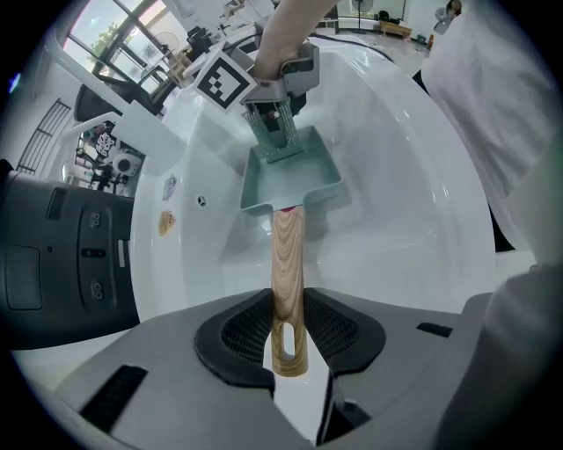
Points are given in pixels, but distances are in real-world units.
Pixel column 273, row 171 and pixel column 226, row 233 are 14 cm apart.
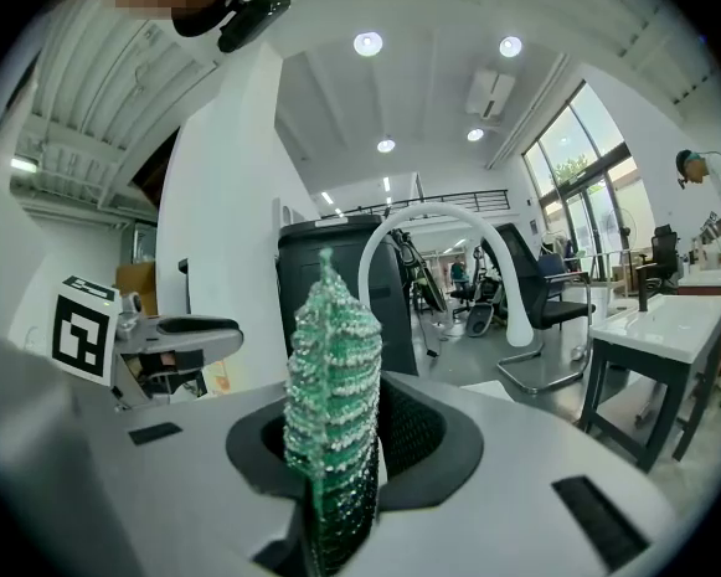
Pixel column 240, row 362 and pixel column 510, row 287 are 51 cm apart.
